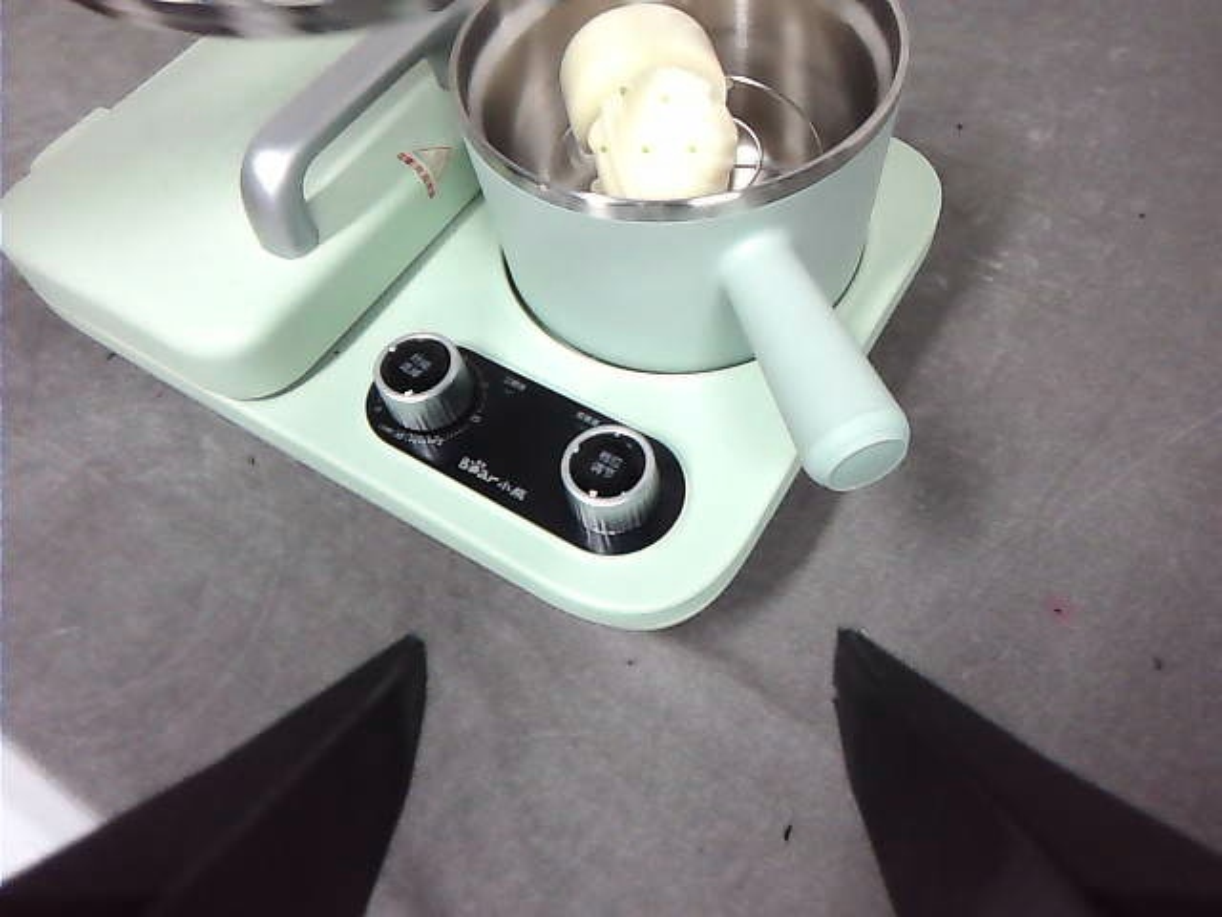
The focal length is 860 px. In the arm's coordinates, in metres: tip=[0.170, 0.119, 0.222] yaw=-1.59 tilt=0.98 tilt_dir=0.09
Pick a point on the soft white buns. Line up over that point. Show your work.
Soft white buns: pixel (650, 86)
Where the gripper would land: (712, 889)
Gap right in the image: about -0.003 m
Gap up in the image: about 0.234 m
Image right, in the arm's axes = (cos(yaw), sin(yaw)) = (cos(-1.59), sin(-1.59)) = (-0.019, -1.000)
Image up, in the arm's axes = (-sin(yaw), cos(yaw)) = (1.000, -0.019)
Move = gap right * image right + gap up * image up = -0.003 * (-0.019, -1.000) + 0.234 * (1.000, -0.019) = (0.234, -0.001) m
Target = tip + move = (0.170, 0.119) + (0.234, -0.001) = (0.404, 0.118) m
Distance to move = sqrt(0.234^2 + (-0.001)^2) = 0.234 m
Lined up already (within 0.02 m)? 0.234 >= 0.02, so no
